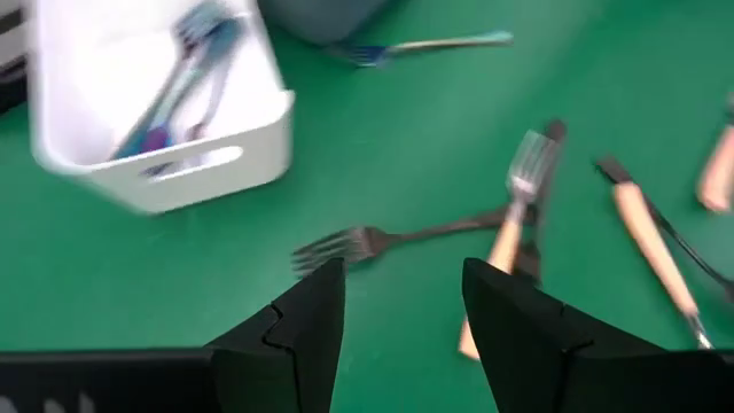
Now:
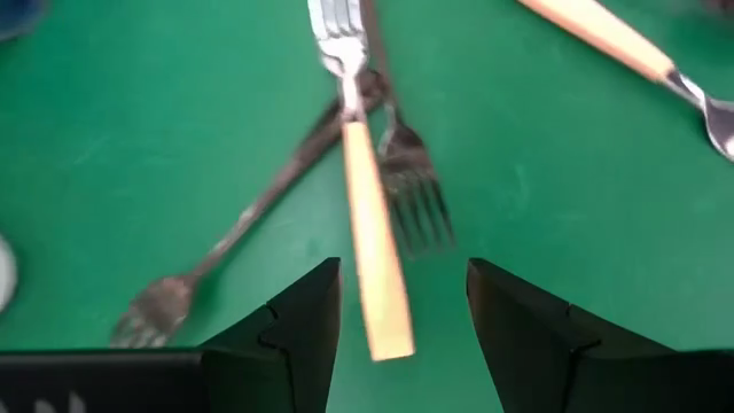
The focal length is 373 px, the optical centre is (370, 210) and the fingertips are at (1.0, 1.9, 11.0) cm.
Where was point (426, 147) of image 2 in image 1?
[540, 262]
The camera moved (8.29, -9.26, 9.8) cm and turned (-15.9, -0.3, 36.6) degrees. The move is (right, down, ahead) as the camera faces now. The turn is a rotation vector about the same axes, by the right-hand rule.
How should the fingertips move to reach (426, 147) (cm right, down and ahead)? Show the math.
Match in image 1: (540, 262)
Lens distortion: small
Without the rotation = (540, 262) rotated by (15.9, 0.3, -36.6) degrees = (513, 47)
Disparity in y = 47 - 147 = -100 px
Pixels from centre = 47 - 210 = -163 px
Depth = (focal length × move down - pixels from centre × move ahead) / disparity = (373 × (-9.26) - (-163) × 9.8) / (-100) = (-3453.98 - (-1597.4)) / (-100) = -1856.58 / (-100) = 18.6 cm
Right of the camera = (x - centre x) × depth / focal length = (426 - 370) × 18.6 / 373 = 2.8 cm
Down from the camera = (y - centre y) × depth / focal length = (147 - 210) × 18.6 / 373 = -3.1 cm
Offset = (right, down, depth) - fingertips = (2.8, -3.1, 18.6) - (1.0, 1.9, 11.0) = (1.8, -5.0, 7.6) cm
Between the fingers? no
